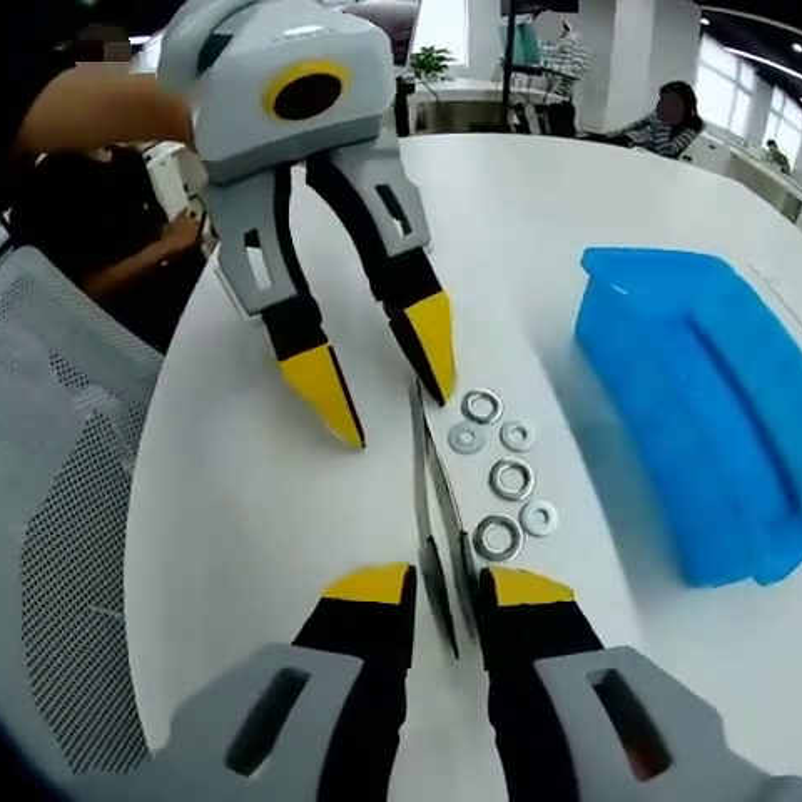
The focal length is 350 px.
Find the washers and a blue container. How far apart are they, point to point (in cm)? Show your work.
Washers: pixel (502, 478), depth ~ 14.4 cm
Blue container: pixel (719, 410), depth ~ 16.0 cm
Difference in the image plane ~ 13.5 cm
Depth difference = 16.0 - 14.4 = 1.6 cm
Straight-line distance = sqrt(difference in the image plane**2 + depth difference**2) = sqrt(13.5**2 + 1.6**2) = 13.6 cm
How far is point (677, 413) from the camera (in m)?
0.12
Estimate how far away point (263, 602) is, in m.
0.11
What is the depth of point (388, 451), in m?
0.15
